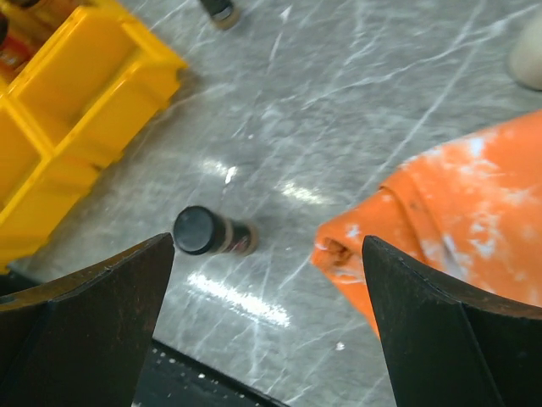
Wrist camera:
fingertips to the orange cloth seen at x=460, y=207 along approach axis (cm):
9.8
left or right from the jaws to the small black-capped spice bottle seen at x=201, y=232:
left
the small black-capped spice bottle seen at x=201, y=232 offset from the jaw tips along pointing direction (cm):
7.1
